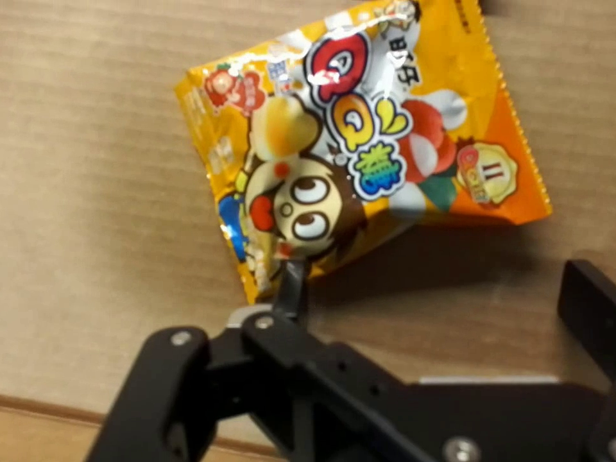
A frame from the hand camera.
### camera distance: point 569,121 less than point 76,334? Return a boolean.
True

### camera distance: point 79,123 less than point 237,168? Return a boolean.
False

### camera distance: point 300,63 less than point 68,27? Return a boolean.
True

